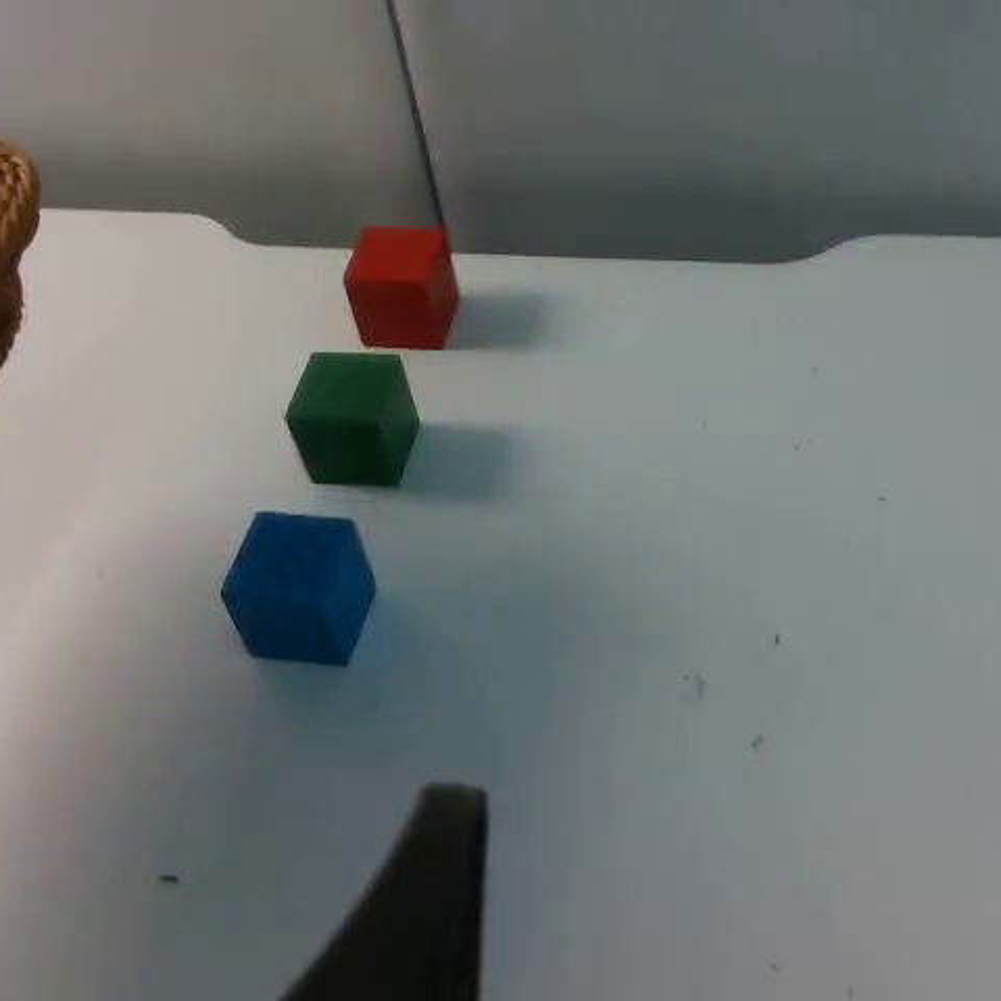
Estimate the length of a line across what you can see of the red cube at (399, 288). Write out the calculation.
Real size ≈ 6.6 cm
Edge pixels: (347, 288), (457, 288)
Apparent size = 457 − 347 = 110 px
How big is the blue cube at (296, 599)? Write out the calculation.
Real size ≈ 6.8 cm
Edge pixels: (291, 660), (305, 515)
Apparent size = √((305 − 291)² + (660 − 515)²) = 146 px
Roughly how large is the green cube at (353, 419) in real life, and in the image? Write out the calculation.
Real size ≈ 7.1 cm
Edge pixels: (286, 419), (418, 419)
Apparent size = 418 − 286 = 132 px
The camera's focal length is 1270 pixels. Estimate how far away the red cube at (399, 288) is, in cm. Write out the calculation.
Distance = focal length × real size / apparent size = 1270 × 6.6 / 110 = 76.2 cm
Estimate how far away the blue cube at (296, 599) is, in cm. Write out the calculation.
Distance = focal length × real size / apparent size = 1270 × 6.8 / 146 = 59.2 cm
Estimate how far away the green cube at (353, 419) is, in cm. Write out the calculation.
Distance = focal length × real size / apparent size = 1270 × 7.1 / 132 = 68.3 cm
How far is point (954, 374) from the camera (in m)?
0.66
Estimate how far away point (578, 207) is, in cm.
81.7
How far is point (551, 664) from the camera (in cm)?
57.2
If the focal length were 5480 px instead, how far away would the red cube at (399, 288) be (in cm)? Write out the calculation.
Distance = focal length × real size / apparent size = 5480 × 6.6 / 110 = 328.8 cm
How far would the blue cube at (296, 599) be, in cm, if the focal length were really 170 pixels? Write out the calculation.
Distance = focal length × real size / apparent size = 170 × 6.8 / 146 = 7.9 cm
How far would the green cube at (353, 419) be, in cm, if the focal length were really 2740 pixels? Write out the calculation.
Distance = focal length × real size / apparent size = 2740 × 7.1 / 132 = 147.4 cm
